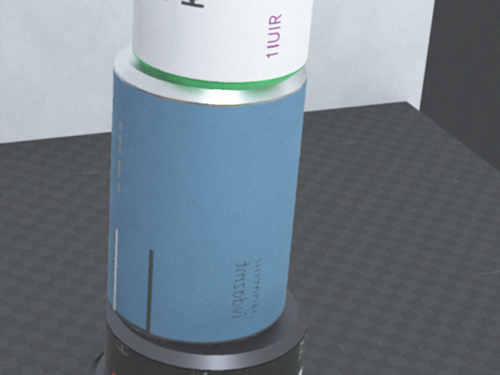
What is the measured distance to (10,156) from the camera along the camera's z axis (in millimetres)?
822

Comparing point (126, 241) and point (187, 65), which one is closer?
point (187, 65)

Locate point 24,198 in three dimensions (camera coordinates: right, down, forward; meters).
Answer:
(-0.134, 0.007, 0.771)

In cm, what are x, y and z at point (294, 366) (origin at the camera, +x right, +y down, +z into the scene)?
(1.8, 7.4, 53.4)

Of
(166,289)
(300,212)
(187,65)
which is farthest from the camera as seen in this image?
(300,212)

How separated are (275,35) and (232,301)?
109 mm

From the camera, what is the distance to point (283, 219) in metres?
0.506

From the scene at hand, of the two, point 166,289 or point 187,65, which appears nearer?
point 187,65

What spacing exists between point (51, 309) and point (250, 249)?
198 millimetres

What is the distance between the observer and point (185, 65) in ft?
1.507

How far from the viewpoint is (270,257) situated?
1.663 feet

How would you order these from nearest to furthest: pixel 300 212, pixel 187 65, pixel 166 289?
pixel 187 65 → pixel 166 289 → pixel 300 212

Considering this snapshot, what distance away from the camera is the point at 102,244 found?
72.8cm

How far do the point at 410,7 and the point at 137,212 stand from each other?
1.558 feet

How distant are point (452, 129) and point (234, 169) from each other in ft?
5.214

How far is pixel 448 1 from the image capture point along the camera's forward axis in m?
1.922

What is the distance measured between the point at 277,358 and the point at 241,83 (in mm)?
121

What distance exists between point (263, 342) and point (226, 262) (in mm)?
45

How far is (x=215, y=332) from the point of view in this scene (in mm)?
508

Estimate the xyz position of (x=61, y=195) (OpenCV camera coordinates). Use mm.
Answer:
(-113, 5, 778)

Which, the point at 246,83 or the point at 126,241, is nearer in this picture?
the point at 246,83

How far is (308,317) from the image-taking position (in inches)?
26.54

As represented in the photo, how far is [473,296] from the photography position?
0.706 m
